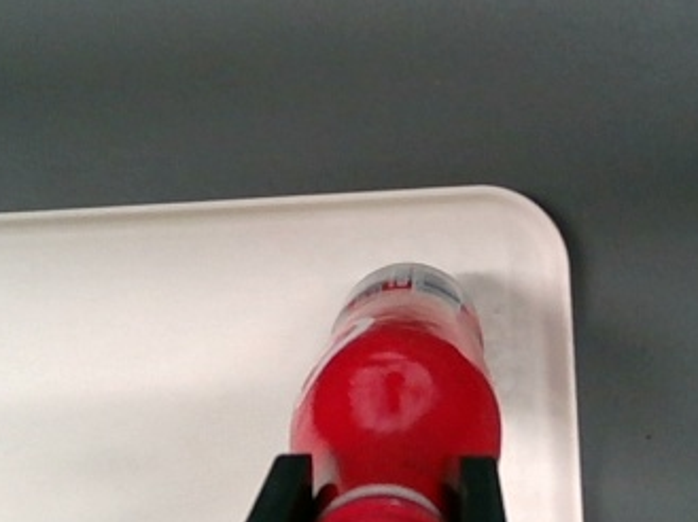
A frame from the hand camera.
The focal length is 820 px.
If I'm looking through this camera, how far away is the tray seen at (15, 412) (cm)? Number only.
36.2
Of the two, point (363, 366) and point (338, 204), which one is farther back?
point (338, 204)
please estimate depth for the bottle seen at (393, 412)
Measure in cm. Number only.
15.8
